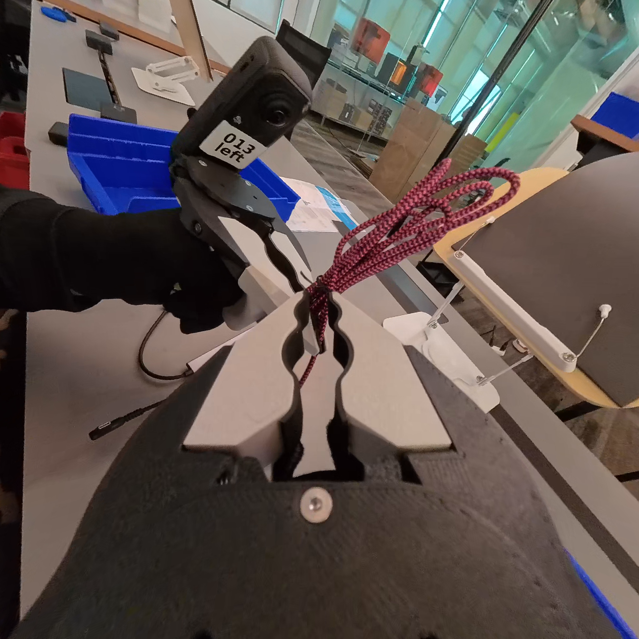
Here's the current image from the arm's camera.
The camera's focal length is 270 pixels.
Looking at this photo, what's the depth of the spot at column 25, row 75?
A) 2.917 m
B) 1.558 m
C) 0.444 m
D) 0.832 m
B
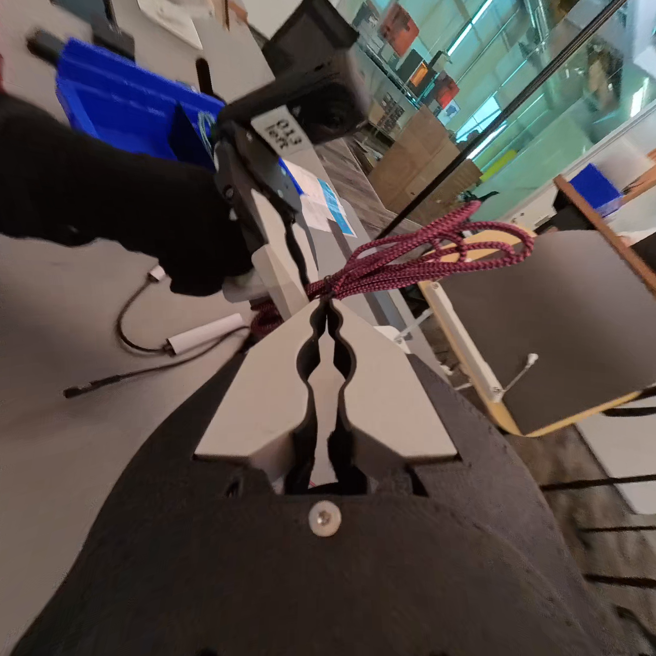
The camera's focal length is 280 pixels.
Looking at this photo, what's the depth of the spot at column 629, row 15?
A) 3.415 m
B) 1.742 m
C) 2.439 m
C
